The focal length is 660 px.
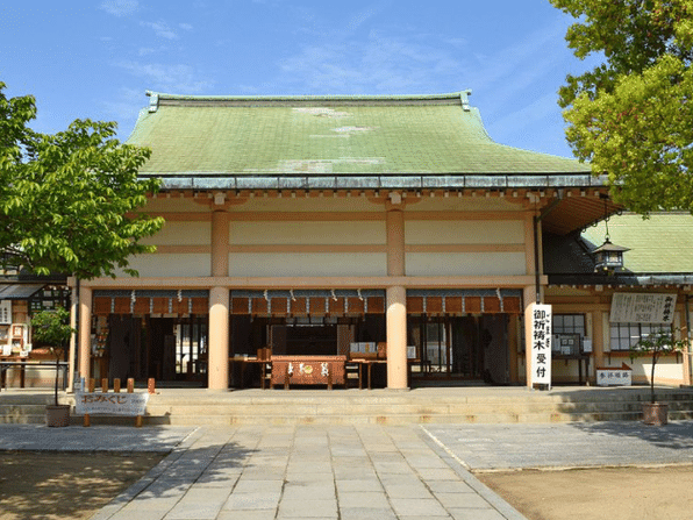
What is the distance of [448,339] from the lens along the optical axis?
67.3ft

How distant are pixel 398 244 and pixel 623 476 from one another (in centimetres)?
814

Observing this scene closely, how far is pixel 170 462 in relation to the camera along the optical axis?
359 inches

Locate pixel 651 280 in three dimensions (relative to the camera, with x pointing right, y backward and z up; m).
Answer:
(7.93, -17.37, -0.54)

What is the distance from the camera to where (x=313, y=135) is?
60.9 feet

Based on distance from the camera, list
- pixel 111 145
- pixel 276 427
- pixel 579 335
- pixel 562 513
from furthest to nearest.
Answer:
1. pixel 579 335
2. pixel 276 427
3. pixel 111 145
4. pixel 562 513

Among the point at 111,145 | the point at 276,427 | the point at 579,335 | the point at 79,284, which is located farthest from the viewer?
the point at 579,335

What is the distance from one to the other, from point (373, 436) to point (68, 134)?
6999 millimetres

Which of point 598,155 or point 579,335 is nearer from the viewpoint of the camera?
point 598,155

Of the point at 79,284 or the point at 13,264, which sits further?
the point at 79,284

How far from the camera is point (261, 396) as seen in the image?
1437 centimetres

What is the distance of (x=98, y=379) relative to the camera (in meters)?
16.6

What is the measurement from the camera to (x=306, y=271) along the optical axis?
51.1 ft

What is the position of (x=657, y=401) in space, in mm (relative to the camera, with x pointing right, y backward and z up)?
(6731, -14477, -3073)

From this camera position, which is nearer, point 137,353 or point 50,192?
point 50,192

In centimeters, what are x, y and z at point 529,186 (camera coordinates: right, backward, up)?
(402, -1457, 161)

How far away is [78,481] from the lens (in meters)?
8.12

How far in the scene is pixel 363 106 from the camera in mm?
21768

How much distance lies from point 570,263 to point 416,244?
5178mm

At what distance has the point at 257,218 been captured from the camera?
51.5 feet

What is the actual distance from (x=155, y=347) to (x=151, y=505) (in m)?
13.6

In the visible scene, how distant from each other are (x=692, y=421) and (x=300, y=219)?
9.37m

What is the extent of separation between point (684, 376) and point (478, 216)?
7.94 metres
